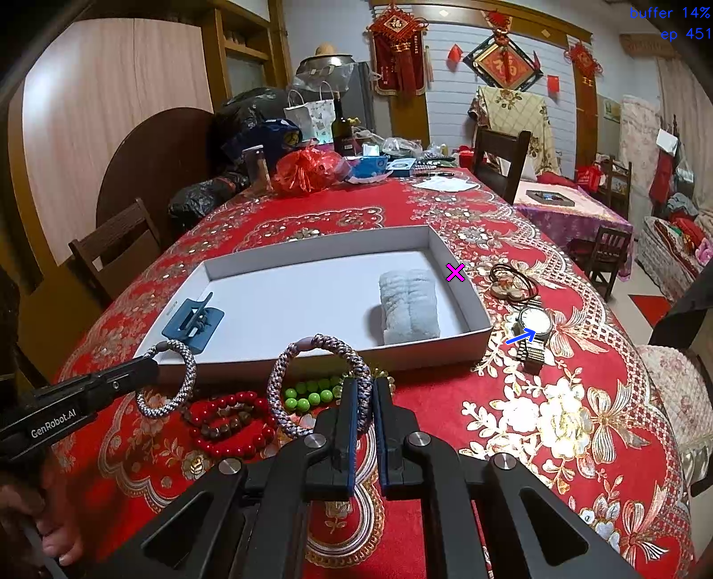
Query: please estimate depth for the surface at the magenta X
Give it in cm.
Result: 27.5
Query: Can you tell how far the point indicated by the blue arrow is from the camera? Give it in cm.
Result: 20.7
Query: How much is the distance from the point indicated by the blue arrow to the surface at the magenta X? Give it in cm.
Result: 10.5
